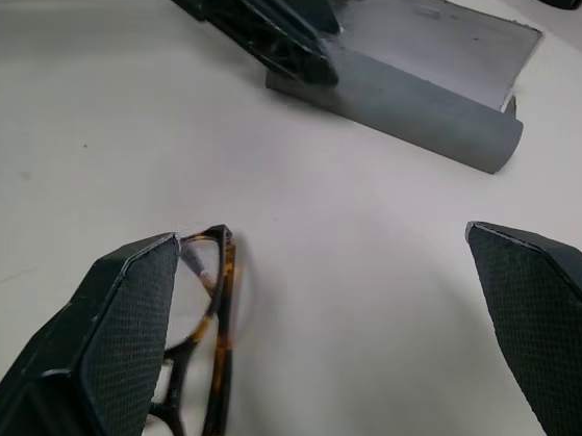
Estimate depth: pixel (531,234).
0.085m

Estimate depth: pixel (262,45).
0.218m

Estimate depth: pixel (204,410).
0.133m

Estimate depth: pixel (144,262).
0.079m

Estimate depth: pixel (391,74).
0.235m

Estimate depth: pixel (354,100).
0.244m

